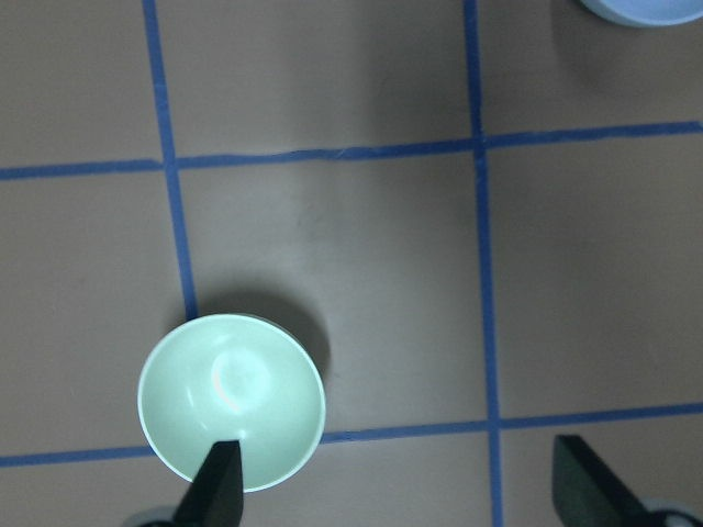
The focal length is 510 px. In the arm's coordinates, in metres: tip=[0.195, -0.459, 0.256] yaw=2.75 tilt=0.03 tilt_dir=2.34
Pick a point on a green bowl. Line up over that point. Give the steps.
Green bowl: at (227, 378)
Going straight down, the gripper lands at: (364, 296)
Gap right in the image ≈ -0.112 m
Gap up in the image ≈ -0.064 m
Image right, in the arm's axes = (cos(yaw), sin(yaw)) = (cos(2.75), sin(2.75)) = (-0.924, 0.382)
Image up, in the arm's axes = (-sin(yaw), cos(yaw)) = (-0.382, -0.924)
Move = gap right × image right + gap up × image up = -0.112 × (-0.924, 0.382) + (-0.064) × (-0.382, -0.924) = (0.128, 0.016) m
Target = tip + move = (0.195, -0.459) + (0.128, 0.016) = (0.323, -0.443) m
Length of the move = √(0.128² + 0.016²) = 0.129 m
Lined up before the move (within 0.02 m)? 0.129 ≥ 0.02, so no
